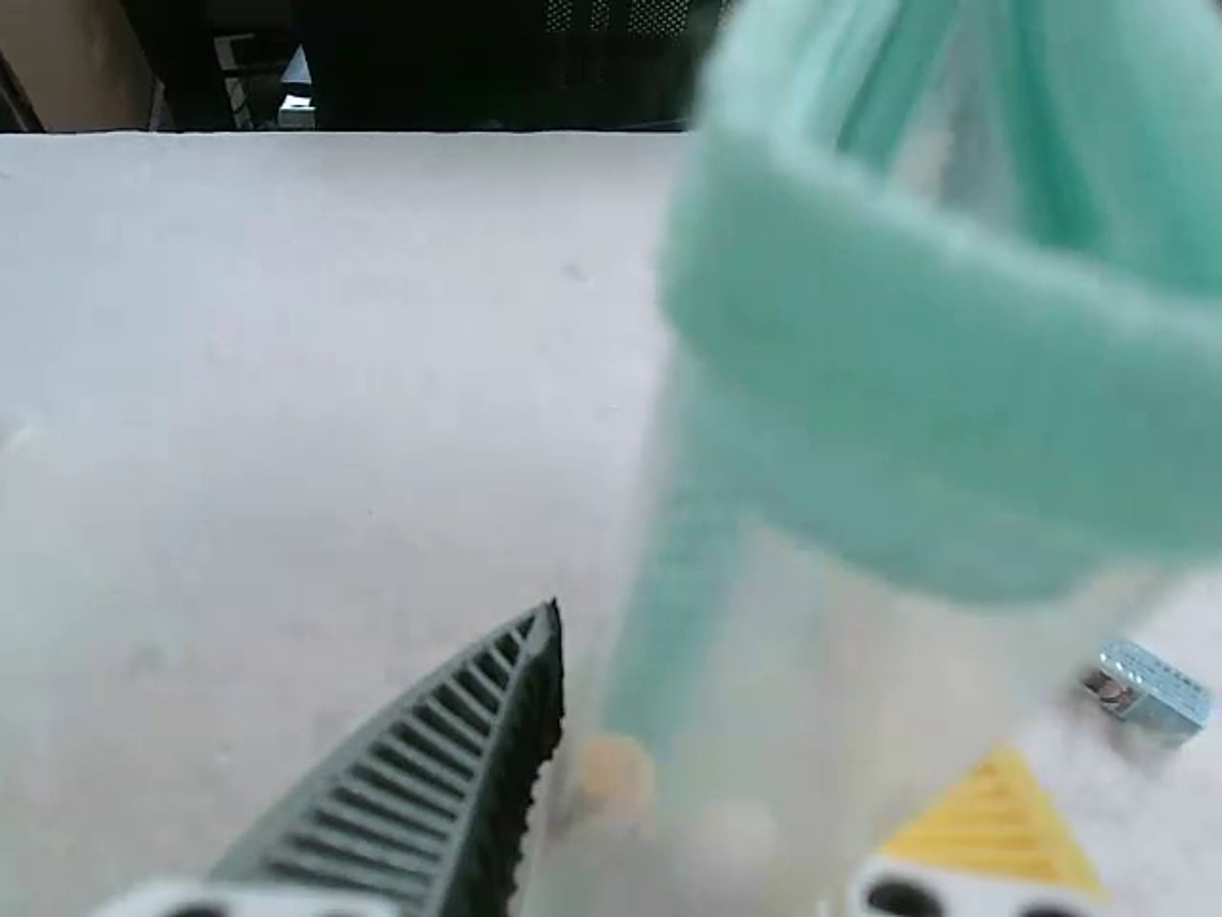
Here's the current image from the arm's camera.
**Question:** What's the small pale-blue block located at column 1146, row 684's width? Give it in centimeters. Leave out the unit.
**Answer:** 2.2

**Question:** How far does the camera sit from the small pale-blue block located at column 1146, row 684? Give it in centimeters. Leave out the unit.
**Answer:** 25.2

